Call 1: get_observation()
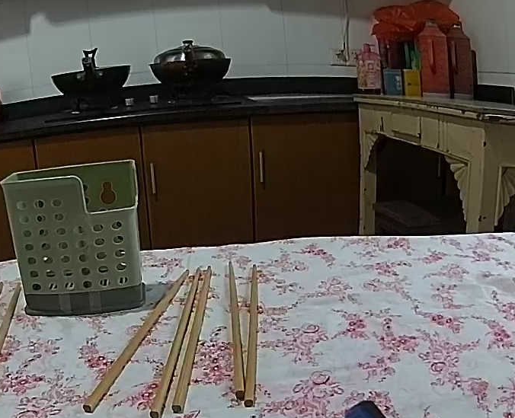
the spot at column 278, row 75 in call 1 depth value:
2.20 m.
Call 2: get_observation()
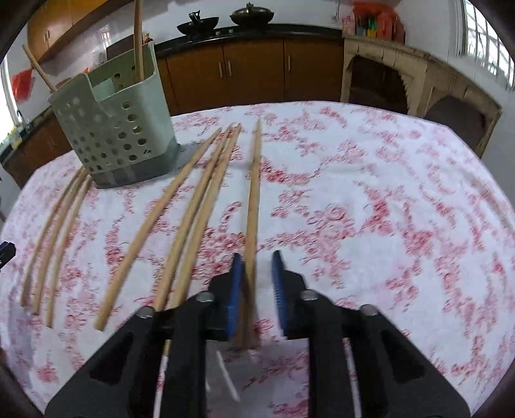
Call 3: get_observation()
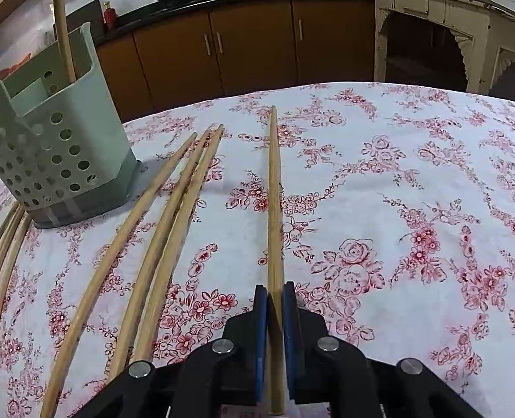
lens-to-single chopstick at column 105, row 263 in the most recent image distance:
0.16 m.
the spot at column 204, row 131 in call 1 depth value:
1.63 m.
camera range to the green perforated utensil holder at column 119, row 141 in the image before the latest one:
0.16 m.
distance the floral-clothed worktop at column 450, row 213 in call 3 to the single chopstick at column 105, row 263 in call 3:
0.24 m.
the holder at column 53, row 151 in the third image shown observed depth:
0.15 m.
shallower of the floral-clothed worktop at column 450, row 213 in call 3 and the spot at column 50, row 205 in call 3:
The floral-clothed worktop at column 450, row 213 in call 3.
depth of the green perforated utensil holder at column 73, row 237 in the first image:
0.43 m.
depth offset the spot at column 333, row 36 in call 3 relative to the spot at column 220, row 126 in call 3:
0.85 m.
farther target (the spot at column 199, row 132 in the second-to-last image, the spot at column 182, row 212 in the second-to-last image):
The spot at column 199, row 132 in the second-to-last image.
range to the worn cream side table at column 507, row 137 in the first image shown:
0.95 m.
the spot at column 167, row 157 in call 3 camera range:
0.24 m.
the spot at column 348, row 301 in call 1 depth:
0.49 m.
